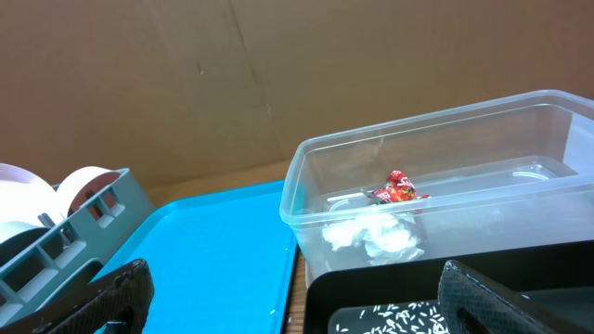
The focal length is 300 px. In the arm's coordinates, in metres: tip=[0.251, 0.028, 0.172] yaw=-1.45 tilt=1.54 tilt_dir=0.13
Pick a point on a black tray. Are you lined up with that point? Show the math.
Black tray: pixel (545, 270)
Spot straight below the gripper: below the image
Offset right in the image ≈ 0.168 m
Offset up in the image ≈ 0.115 m
Image right, in the arm's axes = (cos(yaw), sin(yaw)) = (cos(-1.45), sin(-1.45)) = (0.121, -0.993)
Image up, in the arm's axes = (-sin(yaw), cos(yaw)) = (0.993, 0.121)
Move = offset right × image right + offset up × image up = 0.168 × (0.121, -0.993) + 0.115 × (0.993, 0.121) = (0.135, -0.153) m
Target = tip + move = (0.251, 0.028) + (0.135, -0.153) = (0.386, -0.125) m
Length of the move = √(0.135² + (-0.153)²) = 0.204 m
Lined up (within 0.02 m)? 0.204 ≥ 0.02, so no
